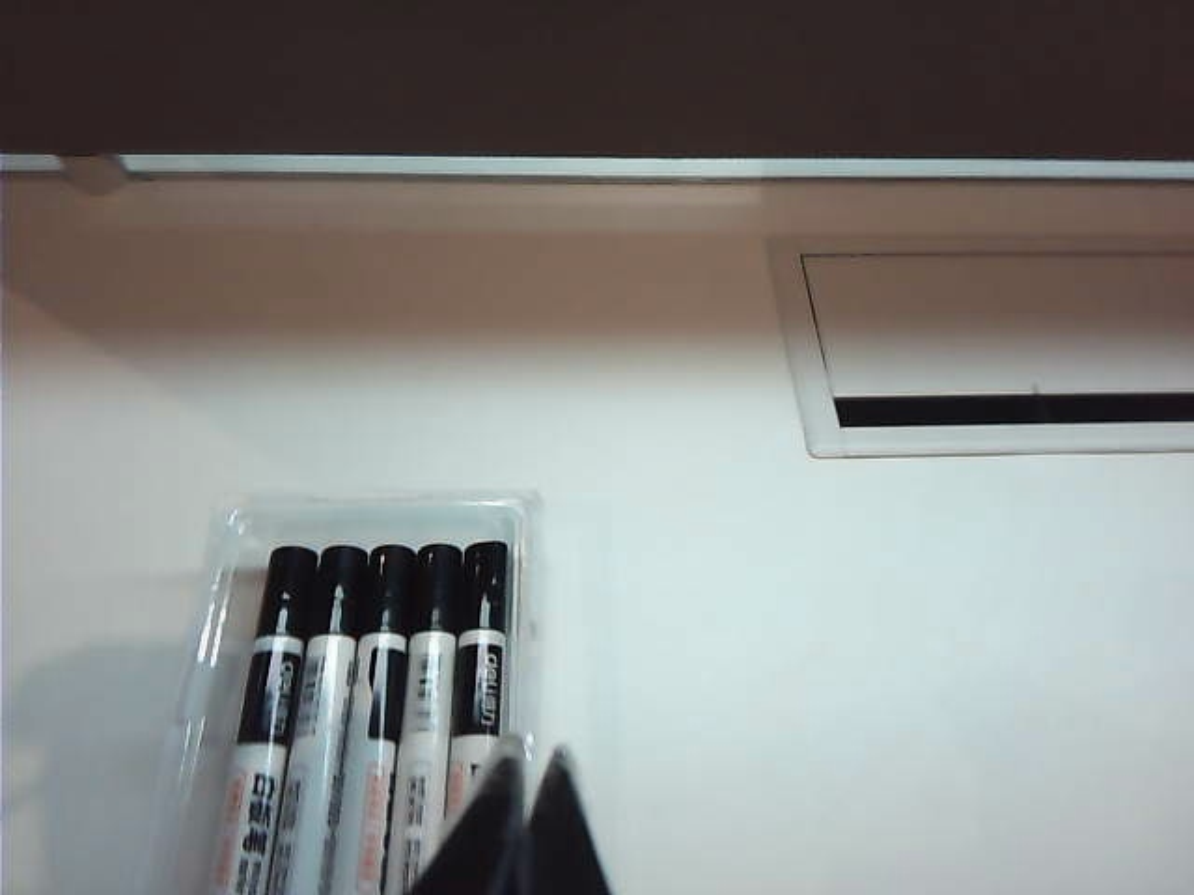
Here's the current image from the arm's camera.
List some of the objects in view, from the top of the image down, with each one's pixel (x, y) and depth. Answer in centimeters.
- black and white marker: [480, 660]; 26.5 cm
- black and white marker: [372, 737]; 25.1 cm
- black and white marker: [424, 746]; 25.0 cm
- clear plastic tray: [198, 748]; 25.1 cm
- black and white marker: [249, 815]; 23.8 cm
- black and white marker: [306, 830]; 23.7 cm

